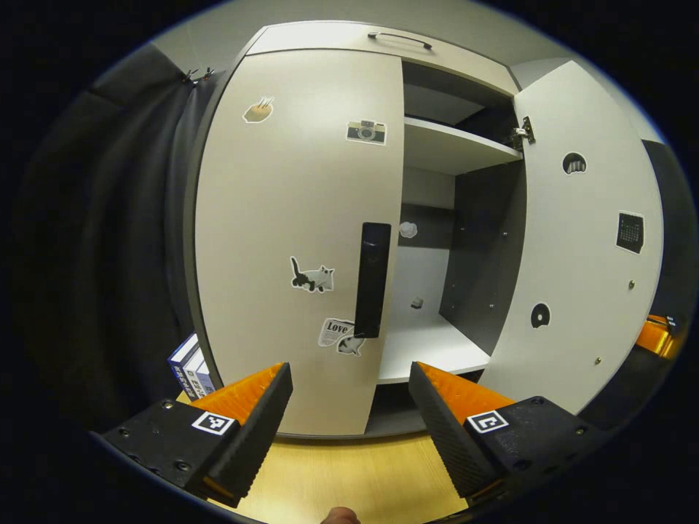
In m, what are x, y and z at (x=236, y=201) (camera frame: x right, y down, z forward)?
(-0.127, -0.078, 0.232)

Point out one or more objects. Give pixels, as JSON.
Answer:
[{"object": "pale wooden worktop", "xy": [350, 480]}, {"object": "shoe cabinet", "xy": [321, 44]}]

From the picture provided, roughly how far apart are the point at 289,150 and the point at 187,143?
26.03 inches

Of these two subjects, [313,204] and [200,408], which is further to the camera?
[313,204]

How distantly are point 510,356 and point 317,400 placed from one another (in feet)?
1.10

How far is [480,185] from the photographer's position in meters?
0.43

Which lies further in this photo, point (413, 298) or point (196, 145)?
point (413, 298)

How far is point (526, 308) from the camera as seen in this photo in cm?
28.7

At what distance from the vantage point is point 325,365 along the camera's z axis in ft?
0.96

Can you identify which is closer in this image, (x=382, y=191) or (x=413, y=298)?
(x=382, y=191)

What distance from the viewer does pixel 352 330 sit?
28.4 cm

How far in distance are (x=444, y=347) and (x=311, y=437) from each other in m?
0.35

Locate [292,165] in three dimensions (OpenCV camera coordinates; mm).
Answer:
(-64, -122, 234)

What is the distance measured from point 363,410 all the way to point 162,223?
811mm

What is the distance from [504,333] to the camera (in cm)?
33.0

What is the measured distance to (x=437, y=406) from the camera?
85 mm

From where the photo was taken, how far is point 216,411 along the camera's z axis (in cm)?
7.1

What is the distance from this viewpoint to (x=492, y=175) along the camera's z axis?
0.39 m
